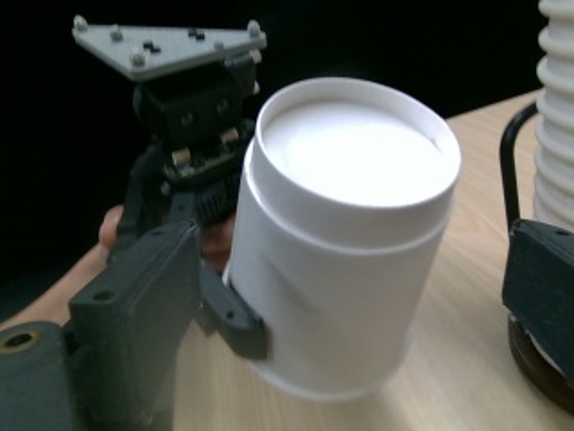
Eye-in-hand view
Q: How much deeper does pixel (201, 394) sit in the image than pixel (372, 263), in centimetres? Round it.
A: ~15 centimeters.
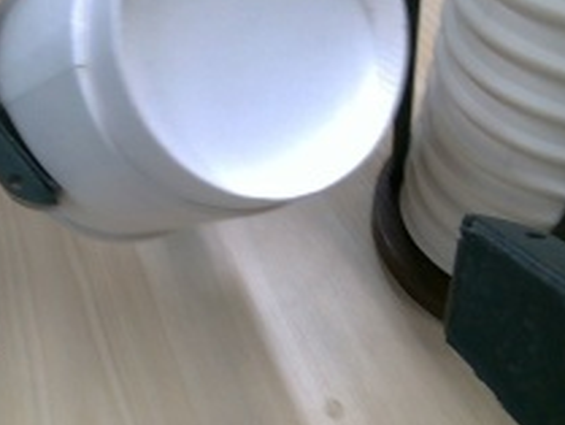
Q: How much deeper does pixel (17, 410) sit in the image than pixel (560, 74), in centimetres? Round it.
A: ~5 centimeters.
